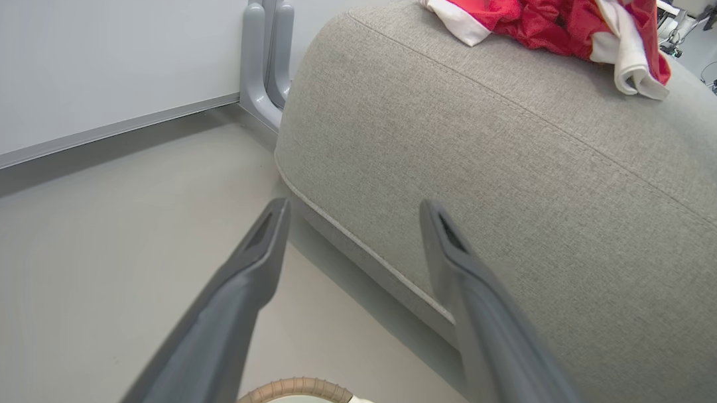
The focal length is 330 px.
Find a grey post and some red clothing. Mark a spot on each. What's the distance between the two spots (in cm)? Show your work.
Grey post: at (266, 50), depth ≈ 59.8 cm
Red clothing: at (550, 9), depth ≈ 26.5 cm
Offset in the image plane ≈ 33.5 cm
Depth offset = 59.8 - 26.5 = 33.3 cm
Straight-line distance = √(offset in the image plane² + depth offset²) = √(33.5² + 33.3²) = 47.2 cm
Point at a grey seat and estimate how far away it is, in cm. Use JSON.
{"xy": [517, 163], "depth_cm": 25.2}
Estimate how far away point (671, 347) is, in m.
0.227
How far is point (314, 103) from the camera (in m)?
0.346
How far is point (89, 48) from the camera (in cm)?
38.2
